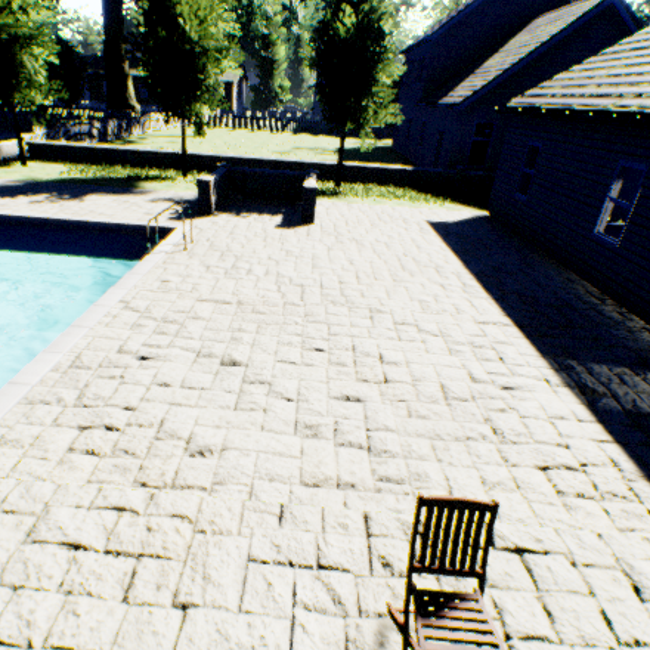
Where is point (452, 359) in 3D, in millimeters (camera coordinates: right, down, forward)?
(1895, 552, 7312)

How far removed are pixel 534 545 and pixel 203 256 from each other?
883 cm

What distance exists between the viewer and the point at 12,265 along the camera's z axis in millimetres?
13173

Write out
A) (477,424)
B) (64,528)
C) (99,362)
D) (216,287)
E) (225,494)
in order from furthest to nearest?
(216,287) > (99,362) > (477,424) > (225,494) > (64,528)

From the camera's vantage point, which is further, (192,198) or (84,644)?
(192,198)

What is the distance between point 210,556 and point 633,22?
2667 centimetres

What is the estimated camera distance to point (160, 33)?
663 inches

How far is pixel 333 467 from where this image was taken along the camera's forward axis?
15.8 feet

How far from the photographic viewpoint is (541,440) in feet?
18.5

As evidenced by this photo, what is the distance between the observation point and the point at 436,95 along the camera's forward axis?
1139 inches

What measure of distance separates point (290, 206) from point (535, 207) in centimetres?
763

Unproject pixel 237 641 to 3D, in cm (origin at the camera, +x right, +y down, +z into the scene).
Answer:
(-62, 221, 309)

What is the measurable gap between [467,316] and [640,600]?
560 centimetres

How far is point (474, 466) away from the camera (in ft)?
16.7

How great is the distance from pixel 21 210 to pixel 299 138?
1371 inches

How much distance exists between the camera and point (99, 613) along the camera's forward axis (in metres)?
3.13

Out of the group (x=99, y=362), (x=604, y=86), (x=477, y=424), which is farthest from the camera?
(x=604, y=86)

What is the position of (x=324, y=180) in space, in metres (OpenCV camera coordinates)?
(-0.15, -6.46, 22.14)

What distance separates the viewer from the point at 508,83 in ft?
75.0

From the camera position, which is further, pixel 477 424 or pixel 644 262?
pixel 644 262

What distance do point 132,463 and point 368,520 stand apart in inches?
94.3

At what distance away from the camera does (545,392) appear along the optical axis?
670 centimetres

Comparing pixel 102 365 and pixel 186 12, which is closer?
pixel 102 365
